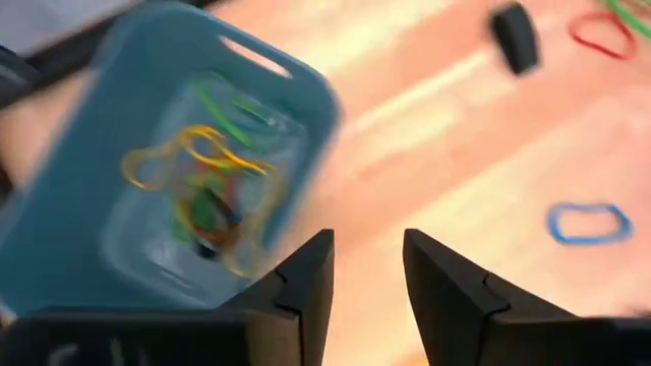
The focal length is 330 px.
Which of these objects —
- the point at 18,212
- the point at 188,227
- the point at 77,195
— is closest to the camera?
the point at 18,212

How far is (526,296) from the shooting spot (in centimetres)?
6.3

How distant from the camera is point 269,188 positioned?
0.878 feet

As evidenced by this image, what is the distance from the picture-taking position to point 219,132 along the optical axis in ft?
0.879

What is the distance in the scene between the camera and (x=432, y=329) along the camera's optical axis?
81 mm

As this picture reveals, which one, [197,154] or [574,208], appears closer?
[197,154]

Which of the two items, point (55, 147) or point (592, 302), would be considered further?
point (592, 302)

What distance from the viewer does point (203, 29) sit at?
0.690 feet

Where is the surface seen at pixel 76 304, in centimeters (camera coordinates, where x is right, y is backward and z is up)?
(-16.1, -20.8, -7.5)

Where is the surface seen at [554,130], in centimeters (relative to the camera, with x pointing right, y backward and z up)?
(20.4, -29.4, 5.0)

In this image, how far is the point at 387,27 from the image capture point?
0.945ft

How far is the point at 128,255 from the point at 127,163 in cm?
7.2

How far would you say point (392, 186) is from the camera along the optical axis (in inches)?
11.00

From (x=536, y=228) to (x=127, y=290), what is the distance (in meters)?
0.339

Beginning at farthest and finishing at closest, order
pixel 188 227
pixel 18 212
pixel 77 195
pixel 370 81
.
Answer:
1. pixel 370 81
2. pixel 188 227
3. pixel 77 195
4. pixel 18 212

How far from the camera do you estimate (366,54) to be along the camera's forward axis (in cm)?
28.5

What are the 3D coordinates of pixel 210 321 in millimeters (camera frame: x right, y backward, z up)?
(-13, -35, -14)

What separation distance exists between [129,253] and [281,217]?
0.402ft

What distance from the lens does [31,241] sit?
0.650 ft

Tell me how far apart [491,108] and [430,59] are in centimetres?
6.9

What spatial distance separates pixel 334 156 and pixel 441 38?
14.4 cm

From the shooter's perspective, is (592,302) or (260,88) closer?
(260,88)

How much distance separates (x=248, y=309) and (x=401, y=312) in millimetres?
242
